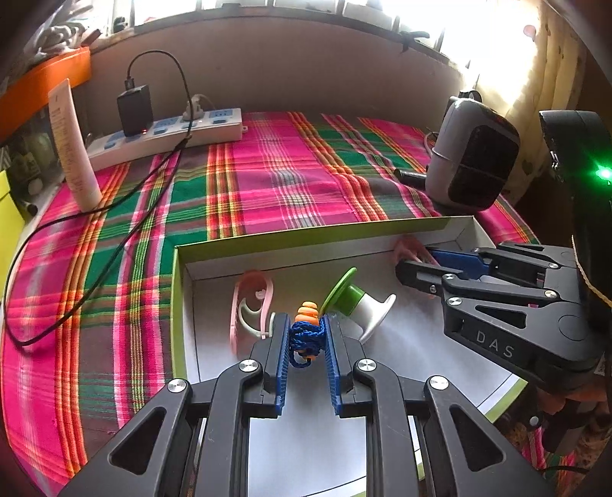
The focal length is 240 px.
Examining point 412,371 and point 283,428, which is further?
point 412,371

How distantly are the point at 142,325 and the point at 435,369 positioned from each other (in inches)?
7.53

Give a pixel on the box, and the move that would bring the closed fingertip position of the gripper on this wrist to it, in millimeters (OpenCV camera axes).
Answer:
(179,306), offset (-64, -11, -24)

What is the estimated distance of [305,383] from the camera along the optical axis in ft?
0.380

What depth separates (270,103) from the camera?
39.9cm

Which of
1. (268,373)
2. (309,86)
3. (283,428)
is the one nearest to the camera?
(268,373)

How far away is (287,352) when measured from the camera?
97 mm

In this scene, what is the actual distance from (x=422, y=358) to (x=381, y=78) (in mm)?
547

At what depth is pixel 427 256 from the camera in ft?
0.519

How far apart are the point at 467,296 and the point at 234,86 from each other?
48.8 cm

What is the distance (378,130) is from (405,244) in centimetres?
30.8

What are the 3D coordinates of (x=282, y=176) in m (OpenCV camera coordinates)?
(-0.024, -0.084, 0.227)

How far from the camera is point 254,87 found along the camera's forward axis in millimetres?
364

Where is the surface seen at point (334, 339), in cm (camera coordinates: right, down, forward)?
(1.2, 3.4, 9.5)

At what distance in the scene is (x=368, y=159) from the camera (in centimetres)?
28.1

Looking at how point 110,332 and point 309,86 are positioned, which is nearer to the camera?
point 110,332

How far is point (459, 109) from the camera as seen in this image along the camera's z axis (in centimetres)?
15.9

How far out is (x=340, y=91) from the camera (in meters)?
0.408
